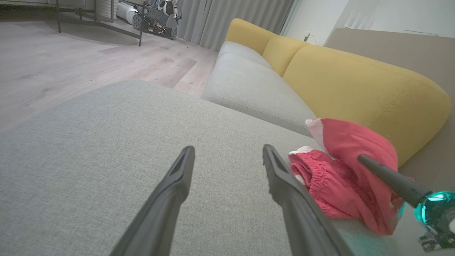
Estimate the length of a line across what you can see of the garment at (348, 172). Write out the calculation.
Actual size ≈ 14.4 cm
Endpoints: (333, 217), (364, 127)
Size in pixels = sqrt((364 - 333)^2 + (217 - 127)^2) = 95 px
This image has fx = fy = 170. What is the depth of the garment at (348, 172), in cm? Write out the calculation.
Depth = focal length * actual size / size in pixels = 170 * 14.4 / 95 = 25.8 cm
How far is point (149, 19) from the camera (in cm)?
266.1
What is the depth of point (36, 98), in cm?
76.5
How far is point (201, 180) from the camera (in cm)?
24.1
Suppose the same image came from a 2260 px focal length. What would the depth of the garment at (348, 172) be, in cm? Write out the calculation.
Depth = focal length * actual size / size in pixels = 2260 * 14.4 / 95 = 342.6 cm
